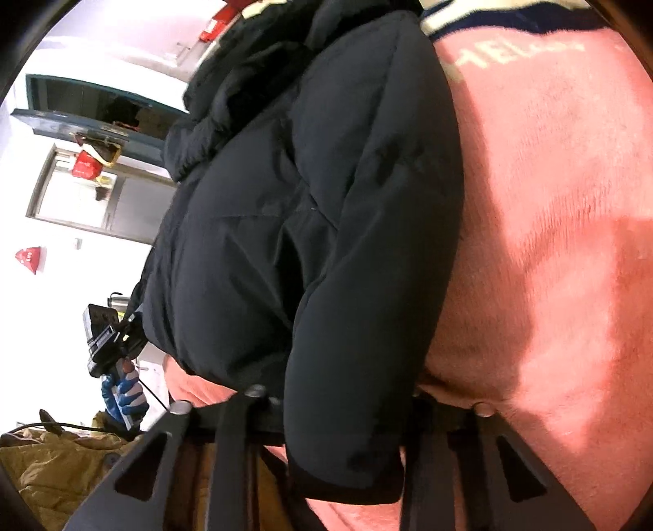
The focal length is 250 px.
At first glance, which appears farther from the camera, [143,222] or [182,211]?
[143,222]

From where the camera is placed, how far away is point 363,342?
6.6 cm

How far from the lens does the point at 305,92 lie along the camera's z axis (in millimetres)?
137

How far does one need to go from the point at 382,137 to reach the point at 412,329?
0.066 meters

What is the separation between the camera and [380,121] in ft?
0.272

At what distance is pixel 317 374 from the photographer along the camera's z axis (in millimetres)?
67

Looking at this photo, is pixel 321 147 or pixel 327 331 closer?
pixel 327 331

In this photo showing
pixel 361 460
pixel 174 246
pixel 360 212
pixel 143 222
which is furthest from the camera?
pixel 143 222

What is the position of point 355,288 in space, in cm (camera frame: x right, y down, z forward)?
(0.7, 0.3, 6.9)

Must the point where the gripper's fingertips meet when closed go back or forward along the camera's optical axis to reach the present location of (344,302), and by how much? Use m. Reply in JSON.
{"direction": "back", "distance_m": 0.060}

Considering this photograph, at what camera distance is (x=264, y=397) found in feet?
0.257

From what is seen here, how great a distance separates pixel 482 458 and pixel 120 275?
247.5 centimetres

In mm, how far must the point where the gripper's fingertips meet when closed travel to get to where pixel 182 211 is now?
228

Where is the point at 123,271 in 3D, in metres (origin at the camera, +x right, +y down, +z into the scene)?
(-1.839, -0.062, 1.659)

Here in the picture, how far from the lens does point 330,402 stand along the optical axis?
0.063 meters

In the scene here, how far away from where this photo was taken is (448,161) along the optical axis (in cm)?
7.6

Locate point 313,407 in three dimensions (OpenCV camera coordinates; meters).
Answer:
(-0.005, 0.036, 0.064)

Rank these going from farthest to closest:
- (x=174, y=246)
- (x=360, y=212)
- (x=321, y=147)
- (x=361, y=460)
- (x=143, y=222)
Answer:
(x=143, y=222), (x=174, y=246), (x=321, y=147), (x=360, y=212), (x=361, y=460)

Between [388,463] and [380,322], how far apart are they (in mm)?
44

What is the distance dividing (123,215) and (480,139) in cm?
267.0

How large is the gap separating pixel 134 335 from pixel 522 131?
50.0cm

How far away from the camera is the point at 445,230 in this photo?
7.3cm

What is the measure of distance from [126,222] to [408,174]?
8.629 feet

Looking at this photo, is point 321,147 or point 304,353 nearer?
point 304,353

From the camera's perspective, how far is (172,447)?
0.156 ft

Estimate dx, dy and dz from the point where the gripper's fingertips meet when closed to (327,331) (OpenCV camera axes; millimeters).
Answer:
(-2, -22, -60)

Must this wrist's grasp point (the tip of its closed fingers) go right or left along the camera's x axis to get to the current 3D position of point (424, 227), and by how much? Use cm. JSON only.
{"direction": "right", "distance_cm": 2.7}
